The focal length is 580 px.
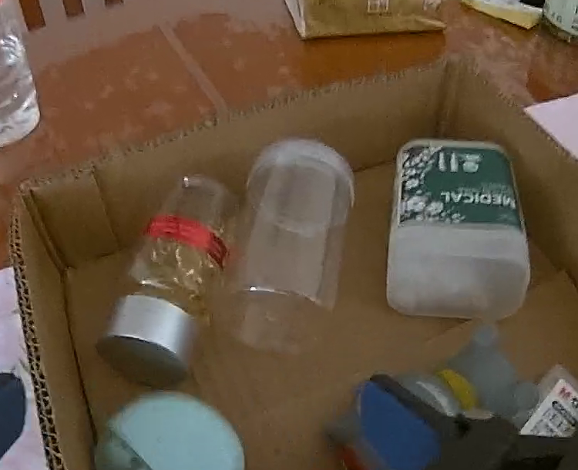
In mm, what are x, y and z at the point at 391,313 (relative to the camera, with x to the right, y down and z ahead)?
(49, 36, 265)

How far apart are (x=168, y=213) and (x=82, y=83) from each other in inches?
9.18

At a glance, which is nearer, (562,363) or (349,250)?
(562,363)

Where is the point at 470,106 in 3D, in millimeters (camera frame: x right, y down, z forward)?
(104, -72, 310)

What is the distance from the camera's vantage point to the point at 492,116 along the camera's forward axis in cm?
29.5

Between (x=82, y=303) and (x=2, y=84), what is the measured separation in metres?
0.178

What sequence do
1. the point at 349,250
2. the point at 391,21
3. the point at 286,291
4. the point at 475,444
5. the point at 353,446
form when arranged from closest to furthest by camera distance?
the point at 475,444 → the point at 353,446 → the point at 286,291 → the point at 349,250 → the point at 391,21

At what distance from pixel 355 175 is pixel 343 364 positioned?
124 mm

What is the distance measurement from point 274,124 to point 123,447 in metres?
0.170

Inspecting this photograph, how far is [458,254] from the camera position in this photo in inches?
9.21

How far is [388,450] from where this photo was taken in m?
0.123

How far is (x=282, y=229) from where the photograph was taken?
0.237 meters

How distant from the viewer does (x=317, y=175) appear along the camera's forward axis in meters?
0.260

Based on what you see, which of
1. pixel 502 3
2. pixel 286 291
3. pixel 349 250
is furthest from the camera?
pixel 502 3

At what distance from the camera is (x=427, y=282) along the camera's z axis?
245 mm

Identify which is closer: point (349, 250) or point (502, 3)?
point (349, 250)

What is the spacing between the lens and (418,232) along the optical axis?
0.242 meters

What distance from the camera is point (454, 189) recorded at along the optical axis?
25.8cm

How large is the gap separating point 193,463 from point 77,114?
0.298 meters

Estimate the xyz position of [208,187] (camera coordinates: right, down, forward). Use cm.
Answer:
(-3.7, -2.2, 26.0)

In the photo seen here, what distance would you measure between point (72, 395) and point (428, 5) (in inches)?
16.04

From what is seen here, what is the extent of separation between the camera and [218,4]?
1.662ft

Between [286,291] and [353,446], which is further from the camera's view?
[286,291]
